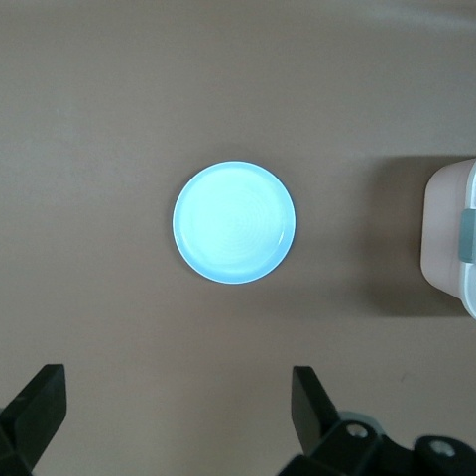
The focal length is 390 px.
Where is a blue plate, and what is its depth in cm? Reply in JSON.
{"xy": [233, 215], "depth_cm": 59.4}
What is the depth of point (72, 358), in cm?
61.8
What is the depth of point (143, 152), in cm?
58.3
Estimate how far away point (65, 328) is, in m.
0.612
